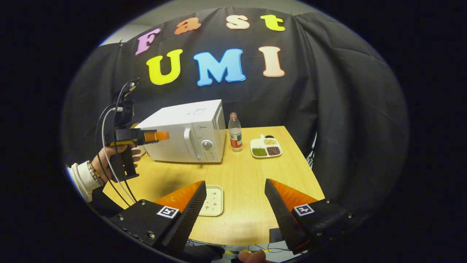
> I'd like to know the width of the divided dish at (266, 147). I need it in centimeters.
It measures about 16.3 cm.
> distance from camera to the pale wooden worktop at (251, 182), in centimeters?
The pale wooden worktop at (251, 182) sits about 41.8 cm away.
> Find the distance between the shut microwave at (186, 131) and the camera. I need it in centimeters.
Depth: 42.2 cm.
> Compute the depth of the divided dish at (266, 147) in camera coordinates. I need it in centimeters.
Around 57.9 cm.
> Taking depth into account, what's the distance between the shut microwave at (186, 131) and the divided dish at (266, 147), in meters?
0.393 m or so.
